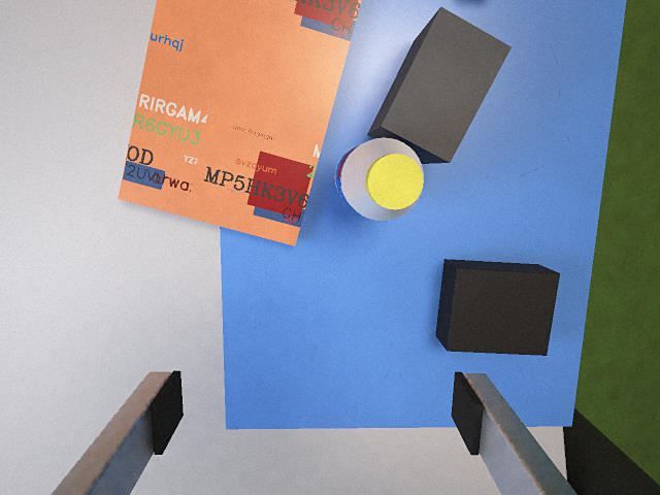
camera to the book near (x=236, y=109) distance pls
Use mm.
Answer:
341
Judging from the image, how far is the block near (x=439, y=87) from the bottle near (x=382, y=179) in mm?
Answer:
97
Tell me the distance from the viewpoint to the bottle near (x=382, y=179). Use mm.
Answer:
234
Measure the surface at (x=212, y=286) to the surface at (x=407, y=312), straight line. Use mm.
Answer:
176
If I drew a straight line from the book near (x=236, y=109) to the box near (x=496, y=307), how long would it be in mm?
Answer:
264
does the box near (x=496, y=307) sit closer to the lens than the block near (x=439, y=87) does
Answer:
No
